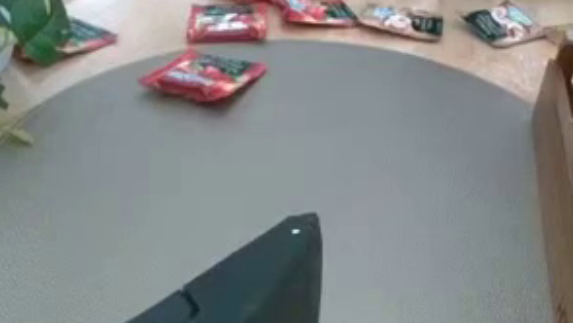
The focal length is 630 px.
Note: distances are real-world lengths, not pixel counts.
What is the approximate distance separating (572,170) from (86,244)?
24.8 centimetres

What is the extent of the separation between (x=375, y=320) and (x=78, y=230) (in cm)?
15.9

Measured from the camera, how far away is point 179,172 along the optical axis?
38.6 cm

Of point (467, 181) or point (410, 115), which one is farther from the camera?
point (410, 115)

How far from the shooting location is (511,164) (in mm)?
395

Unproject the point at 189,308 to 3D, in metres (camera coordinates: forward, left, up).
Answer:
(0.074, 0.010, -0.016)

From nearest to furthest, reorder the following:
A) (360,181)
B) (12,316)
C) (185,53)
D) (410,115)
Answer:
(12,316) < (360,181) < (410,115) < (185,53)

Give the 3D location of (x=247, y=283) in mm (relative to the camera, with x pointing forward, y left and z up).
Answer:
(80, 4, -15)

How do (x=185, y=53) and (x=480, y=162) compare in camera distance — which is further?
(x=185, y=53)

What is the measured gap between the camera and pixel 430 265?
32.3 cm

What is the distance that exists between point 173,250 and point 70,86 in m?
0.183

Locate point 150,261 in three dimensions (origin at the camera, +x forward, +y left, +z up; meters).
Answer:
(0.328, 0.064, -0.048)

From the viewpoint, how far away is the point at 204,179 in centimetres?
38.1

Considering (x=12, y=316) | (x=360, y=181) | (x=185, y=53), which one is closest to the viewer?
(x=12, y=316)

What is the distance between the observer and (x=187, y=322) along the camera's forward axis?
7.1 cm

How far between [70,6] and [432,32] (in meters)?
0.315

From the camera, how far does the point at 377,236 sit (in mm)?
341

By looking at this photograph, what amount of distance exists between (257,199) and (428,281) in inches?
4.26

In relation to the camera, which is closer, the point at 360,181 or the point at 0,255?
the point at 0,255

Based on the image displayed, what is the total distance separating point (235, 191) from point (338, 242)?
0.232ft

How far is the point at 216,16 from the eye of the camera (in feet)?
1.813

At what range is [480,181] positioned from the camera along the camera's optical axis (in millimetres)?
380

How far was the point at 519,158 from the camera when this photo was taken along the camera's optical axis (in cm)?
40.0
